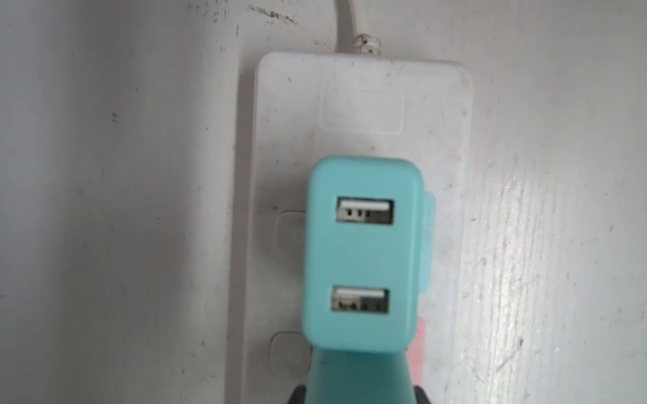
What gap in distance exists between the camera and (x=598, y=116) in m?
0.130

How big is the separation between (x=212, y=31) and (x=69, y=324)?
142 mm

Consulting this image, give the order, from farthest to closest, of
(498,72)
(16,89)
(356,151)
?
(16,89)
(498,72)
(356,151)

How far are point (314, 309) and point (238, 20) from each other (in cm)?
12.9

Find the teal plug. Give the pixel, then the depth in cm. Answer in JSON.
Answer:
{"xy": [362, 255], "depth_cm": 6.9}

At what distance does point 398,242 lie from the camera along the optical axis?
0.068 metres

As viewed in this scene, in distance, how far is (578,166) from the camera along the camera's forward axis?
0.132 metres

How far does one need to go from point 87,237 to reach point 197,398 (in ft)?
0.283

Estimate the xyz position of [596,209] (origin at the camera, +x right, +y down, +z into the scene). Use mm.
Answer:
(122, 3, 131)

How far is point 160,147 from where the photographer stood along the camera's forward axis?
0.507ft

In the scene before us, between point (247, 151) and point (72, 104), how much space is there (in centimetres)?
8.1

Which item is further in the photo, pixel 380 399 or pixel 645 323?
pixel 645 323

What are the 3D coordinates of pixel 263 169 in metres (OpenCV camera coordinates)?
(-0.021, -0.010, 0.119)

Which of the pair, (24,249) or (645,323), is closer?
(645,323)

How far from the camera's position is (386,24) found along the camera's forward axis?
0.463ft

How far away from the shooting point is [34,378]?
16.4cm

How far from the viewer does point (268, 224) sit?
11.9 cm

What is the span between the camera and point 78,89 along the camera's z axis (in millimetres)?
159
